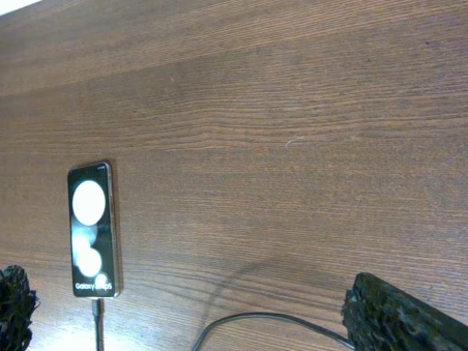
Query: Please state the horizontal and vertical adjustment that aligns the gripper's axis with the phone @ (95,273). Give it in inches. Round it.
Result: It's 5 inches left and 9 inches down.
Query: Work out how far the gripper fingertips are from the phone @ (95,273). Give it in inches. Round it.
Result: It measures 14 inches.
